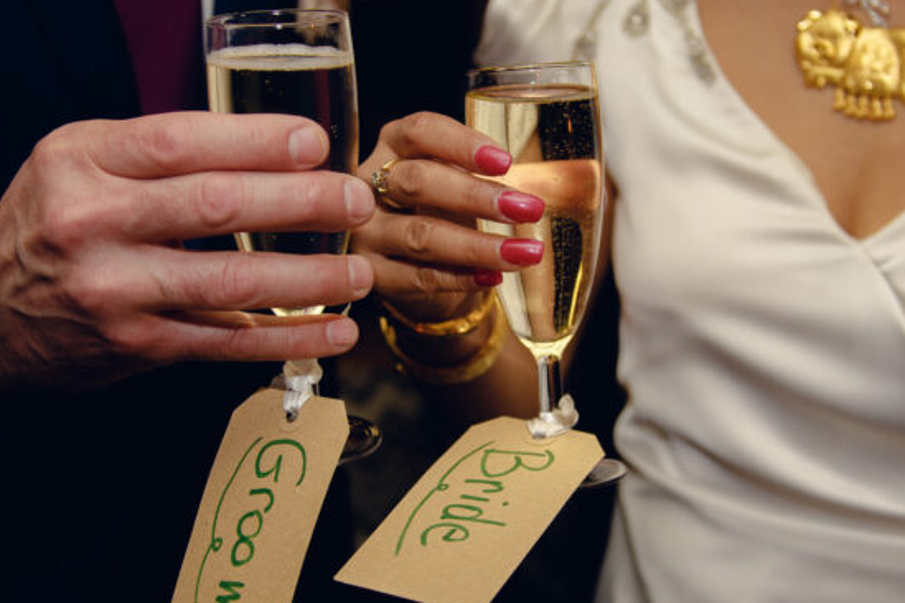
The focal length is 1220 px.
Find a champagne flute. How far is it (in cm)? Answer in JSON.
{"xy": [310, 93], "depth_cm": 44.6}
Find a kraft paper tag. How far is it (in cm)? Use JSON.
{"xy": [249, 547], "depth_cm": 43.6}
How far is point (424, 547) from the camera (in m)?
0.440
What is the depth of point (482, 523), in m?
0.446
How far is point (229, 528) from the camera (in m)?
0.444
